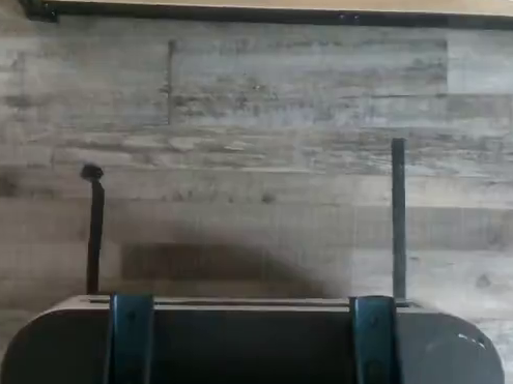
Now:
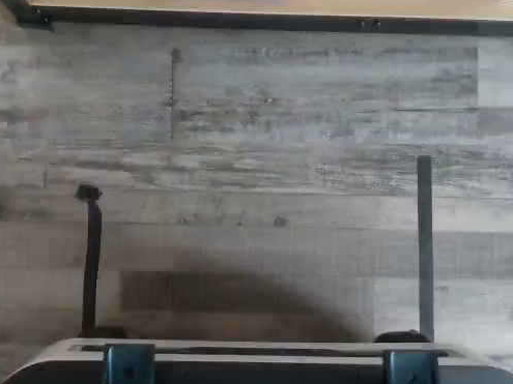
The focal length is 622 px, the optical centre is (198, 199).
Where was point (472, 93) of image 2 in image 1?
[441, 81]
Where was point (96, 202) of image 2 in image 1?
[99, 180]
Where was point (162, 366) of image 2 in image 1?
[160, 313]
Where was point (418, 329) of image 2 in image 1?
[392, 295]
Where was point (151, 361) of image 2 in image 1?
[151, 308]
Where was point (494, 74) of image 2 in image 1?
[462, 63]
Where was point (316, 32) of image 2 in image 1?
[300, 25]
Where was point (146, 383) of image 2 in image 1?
[146, 326]
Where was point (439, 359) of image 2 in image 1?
[400, 308]
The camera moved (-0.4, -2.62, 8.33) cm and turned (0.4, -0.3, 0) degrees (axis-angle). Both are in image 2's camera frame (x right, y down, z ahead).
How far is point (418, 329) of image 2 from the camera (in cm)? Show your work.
In image 1: (392, 295)
Lens distortion: small
Without the rotation = (392, 295) rotated by (-0.4, 0.3, 0) degrees = (396, 300)
Shift in y = 300 - 329 = -29 px
Pixels from centre = 300 - 199 = 101 px
Depth = (focal length · move down - pixels from centre · move ahead) / shift = (622 · (-2.62) - 101 · 8.33) / (-29) = (-1629.64 - 841.33) / (-29) = -2470.97 / (-29) = 85.2 cm
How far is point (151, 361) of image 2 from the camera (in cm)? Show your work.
In image 1: (151, 308)
Lens distortion: small
Without the rotation = (151, 308) rotated by (-0.4, 0.3, 0) degrees = (154, 312)
Shift in y = 312 - 361 = -49 px
Pixels from centre = 312 - 199 = 113 px
Depth = (focal length · move down - pixels from centre · move ahead) / shift = (622 · (-2.62) - 113 · 8.33) / (-49) = (-1629.64 - 941.29) / (-49) = -2570.93 / (-49) = 52.5 cm
